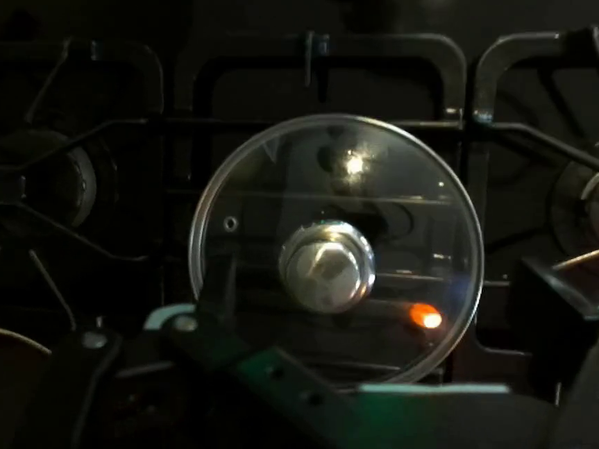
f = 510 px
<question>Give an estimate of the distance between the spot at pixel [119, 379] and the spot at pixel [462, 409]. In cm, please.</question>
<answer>6.6</answer>
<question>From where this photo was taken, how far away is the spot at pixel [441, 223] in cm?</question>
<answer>33.1</answer>
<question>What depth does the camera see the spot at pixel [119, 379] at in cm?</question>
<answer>10.1</answer>
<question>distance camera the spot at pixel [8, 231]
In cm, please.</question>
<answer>44.7</answer>
